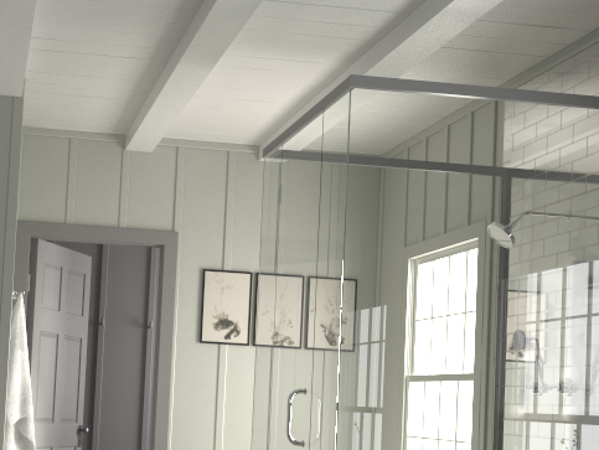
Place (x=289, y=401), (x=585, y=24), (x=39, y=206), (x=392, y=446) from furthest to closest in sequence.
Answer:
(x=39, y=206) > (x=585, y=24) > (x=289, y=401) > (x=392, y=446)

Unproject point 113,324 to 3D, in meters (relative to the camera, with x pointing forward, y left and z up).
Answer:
(7.94, 1.35, -0.72)

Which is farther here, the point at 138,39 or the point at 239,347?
the point at 239,347

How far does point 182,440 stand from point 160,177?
64.6 inches

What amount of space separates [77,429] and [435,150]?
386cm

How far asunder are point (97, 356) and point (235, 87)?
9.35 ft

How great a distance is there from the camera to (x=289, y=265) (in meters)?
4.73

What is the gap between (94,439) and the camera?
7.76 meters

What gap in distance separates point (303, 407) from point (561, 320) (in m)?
1.00

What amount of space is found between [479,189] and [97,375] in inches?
170

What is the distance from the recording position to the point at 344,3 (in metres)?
4.65

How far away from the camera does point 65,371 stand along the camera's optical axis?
696 cm

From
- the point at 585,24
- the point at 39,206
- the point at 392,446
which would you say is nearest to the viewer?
the point at 392,446

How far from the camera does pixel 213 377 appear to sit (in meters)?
6.77

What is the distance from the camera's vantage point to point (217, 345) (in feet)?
22.3

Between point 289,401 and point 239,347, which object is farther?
point 239,347

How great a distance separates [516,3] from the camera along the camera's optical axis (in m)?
4.66

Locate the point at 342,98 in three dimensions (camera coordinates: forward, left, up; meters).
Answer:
(4.24, -0.15, 0.46)

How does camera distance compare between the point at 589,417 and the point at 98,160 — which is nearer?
the point at 589,417

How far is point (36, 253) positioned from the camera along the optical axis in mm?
6608

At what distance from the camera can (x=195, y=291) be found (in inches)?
268

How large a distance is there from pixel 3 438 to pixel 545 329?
8.93ft

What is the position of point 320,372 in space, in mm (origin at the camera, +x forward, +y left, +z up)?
(4192, -80, -557)
